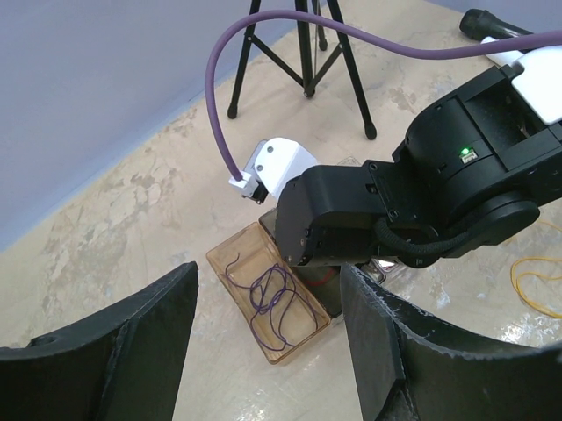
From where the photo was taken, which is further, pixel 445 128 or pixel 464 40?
pixel 464 40

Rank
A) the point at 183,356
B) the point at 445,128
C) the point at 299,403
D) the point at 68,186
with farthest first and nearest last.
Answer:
the point at 68,186 > the point at 299,403 > the point at 445,128 > the point at 183,356

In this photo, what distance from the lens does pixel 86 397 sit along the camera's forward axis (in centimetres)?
6.3

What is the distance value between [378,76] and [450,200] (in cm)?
53.0

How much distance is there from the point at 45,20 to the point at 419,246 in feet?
1.88

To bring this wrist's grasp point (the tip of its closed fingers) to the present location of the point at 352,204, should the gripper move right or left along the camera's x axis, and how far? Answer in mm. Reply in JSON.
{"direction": "right", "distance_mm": 46}

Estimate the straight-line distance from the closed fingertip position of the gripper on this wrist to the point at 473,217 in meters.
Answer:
0.12

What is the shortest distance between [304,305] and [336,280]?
0.06 m

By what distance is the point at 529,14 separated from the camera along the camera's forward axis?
0.65m

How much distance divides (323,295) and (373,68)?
1.499 feet

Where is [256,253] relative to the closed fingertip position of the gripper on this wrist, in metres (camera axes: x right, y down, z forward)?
(-0.035, 0.033, 0.348)

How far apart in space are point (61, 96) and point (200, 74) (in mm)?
259

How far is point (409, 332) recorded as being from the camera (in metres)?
0.07

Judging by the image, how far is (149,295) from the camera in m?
0.10

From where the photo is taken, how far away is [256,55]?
2.392 ft

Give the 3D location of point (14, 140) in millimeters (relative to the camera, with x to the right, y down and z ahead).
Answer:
(-418, -111, 519)

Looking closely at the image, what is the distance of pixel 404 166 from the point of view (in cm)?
23.3

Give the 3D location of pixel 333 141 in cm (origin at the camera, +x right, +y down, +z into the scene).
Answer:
(7.9, -12.2, 58.2)

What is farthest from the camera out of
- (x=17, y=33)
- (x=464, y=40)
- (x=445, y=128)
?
(x=464, y=40)

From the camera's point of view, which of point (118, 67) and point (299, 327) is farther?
point (118, 67)

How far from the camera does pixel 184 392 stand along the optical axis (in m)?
0.42

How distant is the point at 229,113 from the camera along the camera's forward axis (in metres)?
0.63

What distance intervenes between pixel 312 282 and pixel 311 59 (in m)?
0.37

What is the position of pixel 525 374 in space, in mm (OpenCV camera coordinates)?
(29, 20, 41)

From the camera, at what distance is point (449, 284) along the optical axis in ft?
1.44

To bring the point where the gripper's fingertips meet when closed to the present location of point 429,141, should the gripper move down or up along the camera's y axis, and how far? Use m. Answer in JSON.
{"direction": "up", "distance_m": 0.067}
